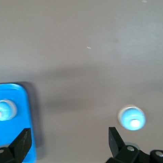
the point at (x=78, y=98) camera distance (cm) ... 38
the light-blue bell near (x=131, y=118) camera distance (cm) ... 33
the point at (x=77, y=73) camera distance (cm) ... 36
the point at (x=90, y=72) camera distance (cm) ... 36
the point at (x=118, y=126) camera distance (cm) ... 38
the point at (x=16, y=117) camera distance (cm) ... 41
